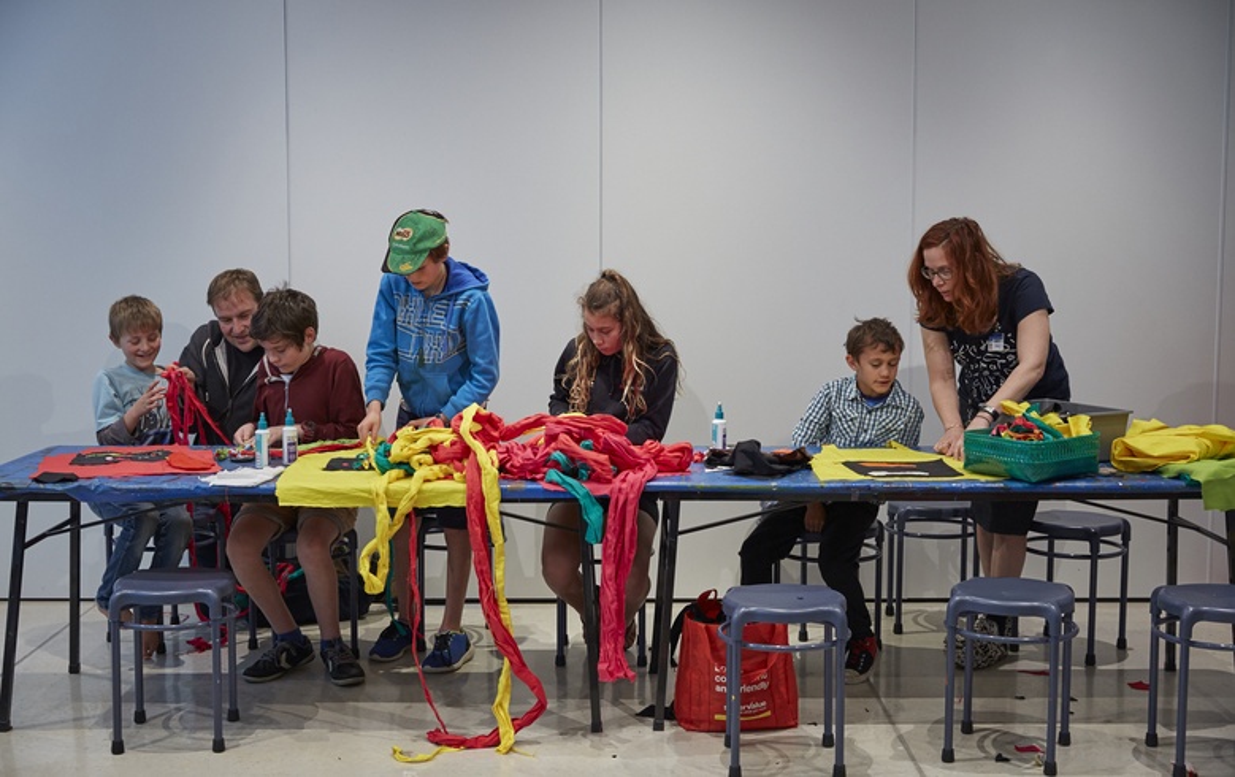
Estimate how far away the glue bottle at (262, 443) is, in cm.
433.6
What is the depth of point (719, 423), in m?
4.45
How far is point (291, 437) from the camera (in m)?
4.45
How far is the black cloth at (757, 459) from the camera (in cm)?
423.0
